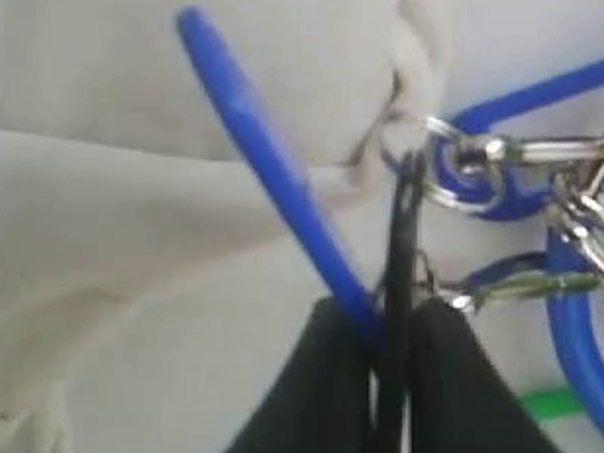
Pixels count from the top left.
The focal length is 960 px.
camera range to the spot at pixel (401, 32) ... 14.4 cm
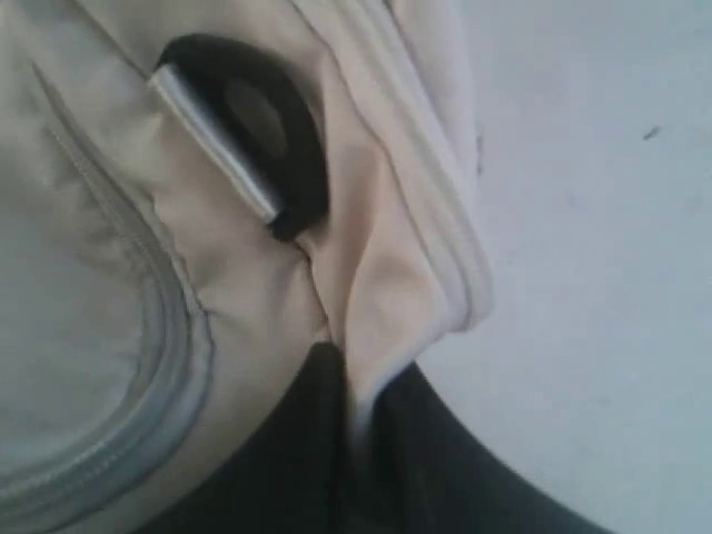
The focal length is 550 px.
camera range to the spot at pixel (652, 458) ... 24.2 cm
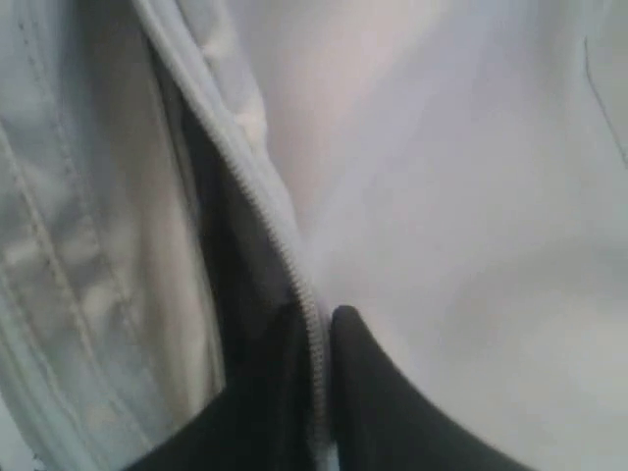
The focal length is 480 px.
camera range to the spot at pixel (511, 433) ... 18.7 cm
